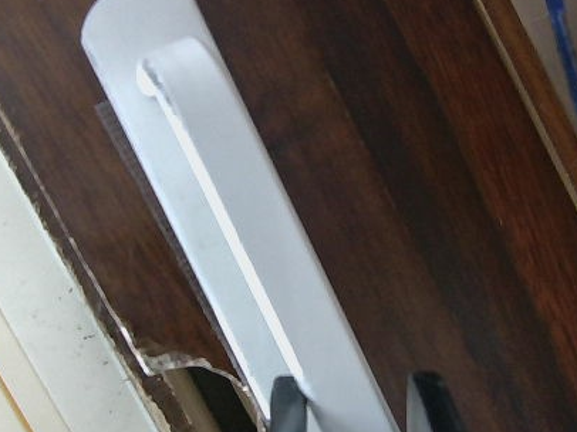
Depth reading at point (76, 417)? Approx. 24.1 centimeters
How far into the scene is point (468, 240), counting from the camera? Approx. 26.4 centimeters
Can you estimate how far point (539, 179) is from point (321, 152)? Approx. 9.2 centimeters
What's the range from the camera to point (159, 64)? Approx. 13.4 centimeters
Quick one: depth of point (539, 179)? Approx. 27.0 centimeters
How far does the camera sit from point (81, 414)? Approx. 24.1 centimeters
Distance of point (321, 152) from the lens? Approx. 25.7 centimeters
